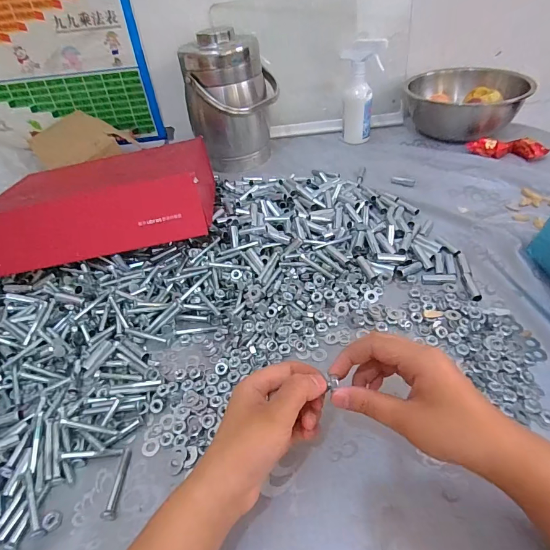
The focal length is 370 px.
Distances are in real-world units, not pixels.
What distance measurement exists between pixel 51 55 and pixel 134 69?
0.518ft

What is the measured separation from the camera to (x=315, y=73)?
82.7 cm

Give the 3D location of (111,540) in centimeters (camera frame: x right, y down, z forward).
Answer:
(-12.9, 21.0, 29.2)

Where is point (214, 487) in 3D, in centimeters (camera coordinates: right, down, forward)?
(-3.9, 13.7, 23.7)

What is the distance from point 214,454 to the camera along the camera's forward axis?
251 millimetres

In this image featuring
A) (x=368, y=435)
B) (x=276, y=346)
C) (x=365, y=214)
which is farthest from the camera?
(x=365, y=214)

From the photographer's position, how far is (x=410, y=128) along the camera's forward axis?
815mm

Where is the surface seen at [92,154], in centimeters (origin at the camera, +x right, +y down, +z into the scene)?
(-32.7, -21.5, 66.0)

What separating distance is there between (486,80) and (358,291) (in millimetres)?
601

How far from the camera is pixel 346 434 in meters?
0.330

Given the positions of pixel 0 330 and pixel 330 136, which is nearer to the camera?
pixel 0 330

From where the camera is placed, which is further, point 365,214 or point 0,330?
point 365,214

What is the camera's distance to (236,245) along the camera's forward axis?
1.618 ft

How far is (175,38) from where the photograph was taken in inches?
29.68

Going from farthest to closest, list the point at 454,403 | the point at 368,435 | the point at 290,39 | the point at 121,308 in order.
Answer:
the point at 290,39, the point at 121,308, the point at 368,435, the point at 454,403

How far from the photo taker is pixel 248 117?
0.714 metres

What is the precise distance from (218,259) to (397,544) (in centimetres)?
34.6

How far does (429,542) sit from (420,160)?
0.618m

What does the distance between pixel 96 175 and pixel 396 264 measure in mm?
462

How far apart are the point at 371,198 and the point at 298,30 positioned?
44.0 centimetres

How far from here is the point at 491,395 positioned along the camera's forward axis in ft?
1.111

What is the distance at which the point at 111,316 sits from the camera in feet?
1.467

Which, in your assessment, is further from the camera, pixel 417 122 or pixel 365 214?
pixel 417 122
